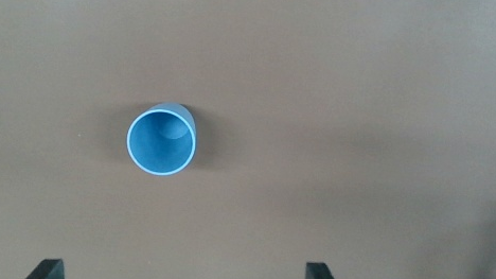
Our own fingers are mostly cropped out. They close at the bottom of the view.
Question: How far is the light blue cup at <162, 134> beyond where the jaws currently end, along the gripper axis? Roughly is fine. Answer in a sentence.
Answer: Measured along the approach axis, the fingertips are short of the light blue cup at <162, 134> by 0.41 m.

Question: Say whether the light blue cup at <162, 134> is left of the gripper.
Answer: Yes.

